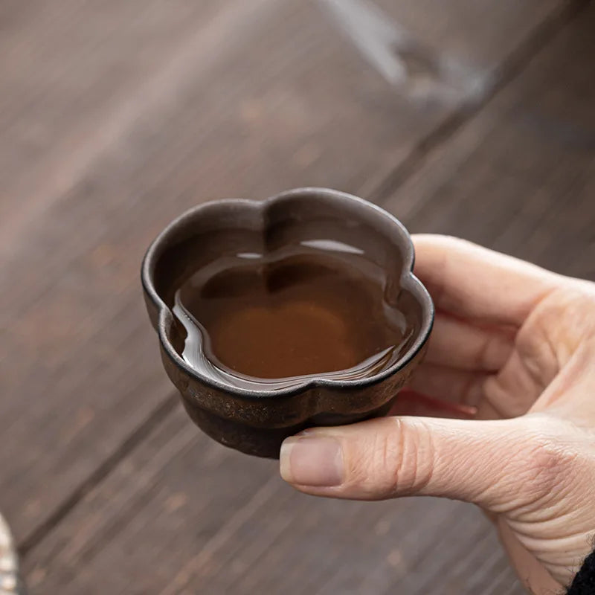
width of the ceramic cup at [313, 393] in scene: 6.9 cm
measured distance the cup rim at [263, 207] to the ceramic cup at [313, 393]: 5.6 cm
the cup rim at [263, 207] grasp width: 6.9 cm
the ceramic cup at [313, 393] depth: 29.7 cm
